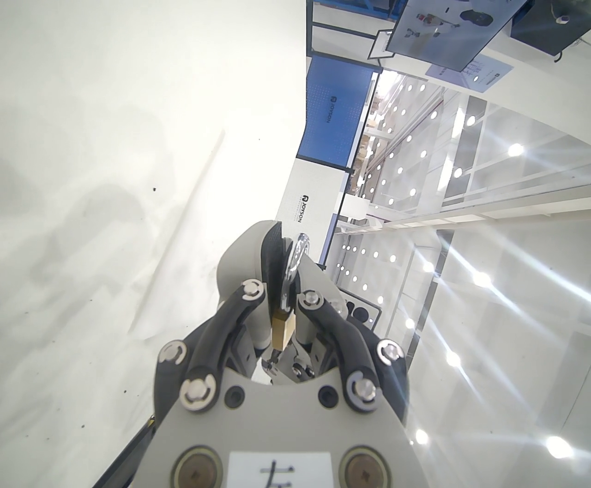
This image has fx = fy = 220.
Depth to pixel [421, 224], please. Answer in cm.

663.9 cm

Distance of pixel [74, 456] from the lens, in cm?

14.1 cm

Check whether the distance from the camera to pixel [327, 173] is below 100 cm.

nope

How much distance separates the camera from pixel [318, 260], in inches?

121.0 in

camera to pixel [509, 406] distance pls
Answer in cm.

389.4 cm

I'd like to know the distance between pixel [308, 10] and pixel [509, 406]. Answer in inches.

288.0 in

